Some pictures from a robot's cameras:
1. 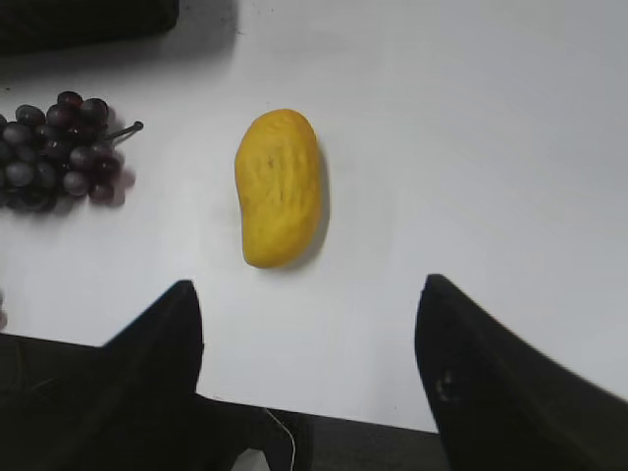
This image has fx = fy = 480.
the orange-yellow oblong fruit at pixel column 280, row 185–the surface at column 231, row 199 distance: 65 mm.
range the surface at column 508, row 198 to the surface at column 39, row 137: 350 mm.
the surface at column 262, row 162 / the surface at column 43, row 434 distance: 272 mm.
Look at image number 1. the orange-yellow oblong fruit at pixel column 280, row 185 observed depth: 323 mm.
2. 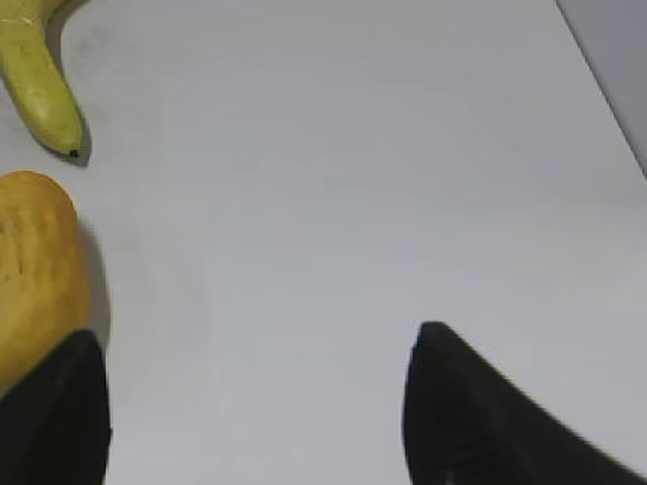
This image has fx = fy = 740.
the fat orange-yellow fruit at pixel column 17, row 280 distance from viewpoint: 322 mm.
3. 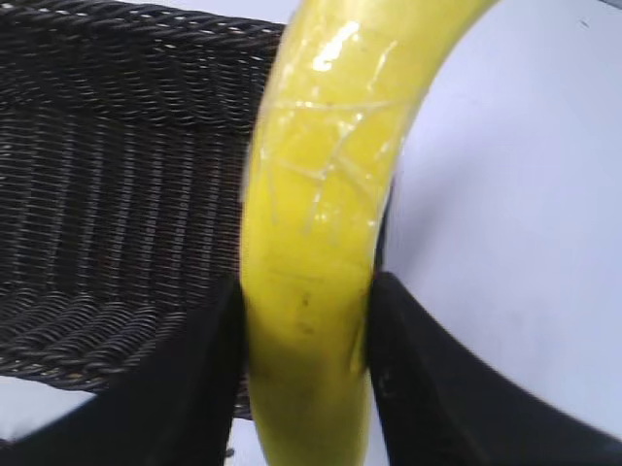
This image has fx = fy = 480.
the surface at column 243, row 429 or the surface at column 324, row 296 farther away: The surface at column 243, row 429.
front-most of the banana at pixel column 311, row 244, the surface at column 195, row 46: The banana at pixel column 311, row 244.
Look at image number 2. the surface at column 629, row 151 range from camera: 468 mm.
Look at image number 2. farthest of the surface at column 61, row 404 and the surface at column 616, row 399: The surface at column 616, row 399.
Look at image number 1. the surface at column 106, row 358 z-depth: 83 mm.
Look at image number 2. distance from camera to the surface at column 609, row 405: 367 mm.
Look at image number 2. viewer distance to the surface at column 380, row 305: 387 mm.
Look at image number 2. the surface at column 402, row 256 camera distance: 407 mm.
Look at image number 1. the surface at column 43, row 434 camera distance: 62 mm.
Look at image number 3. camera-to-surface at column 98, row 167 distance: 323 mm.
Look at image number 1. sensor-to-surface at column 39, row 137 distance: 353 mm.
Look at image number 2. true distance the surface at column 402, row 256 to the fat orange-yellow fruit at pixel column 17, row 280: 198 mm.
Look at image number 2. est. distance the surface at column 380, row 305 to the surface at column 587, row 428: 111 mm.
